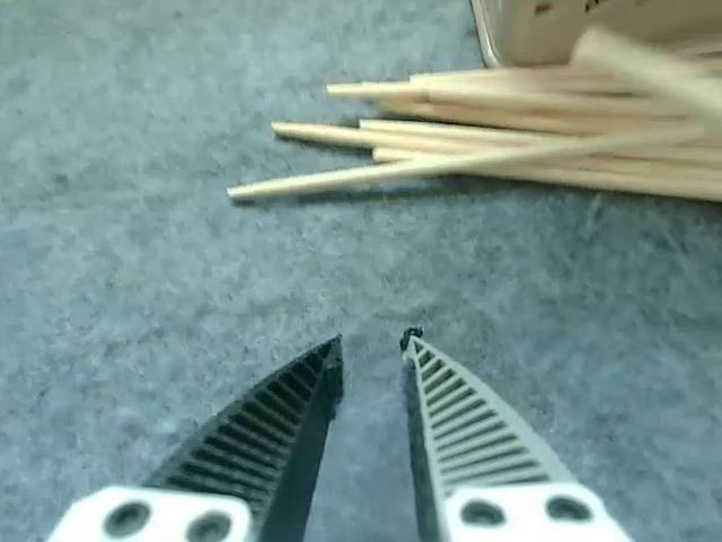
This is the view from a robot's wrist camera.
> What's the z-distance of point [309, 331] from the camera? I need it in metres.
approx. 0.166 m
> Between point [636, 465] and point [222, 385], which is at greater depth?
point [222, 385]
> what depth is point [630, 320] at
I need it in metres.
approx. 0.149 m
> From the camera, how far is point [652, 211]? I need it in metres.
approx. 0.159 m
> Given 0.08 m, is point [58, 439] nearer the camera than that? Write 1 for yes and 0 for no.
0
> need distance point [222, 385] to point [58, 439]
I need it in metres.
approx. 0.059 m
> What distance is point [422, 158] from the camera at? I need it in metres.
approx. 0.176 m
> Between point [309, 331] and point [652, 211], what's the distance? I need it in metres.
approx. 0.114 m
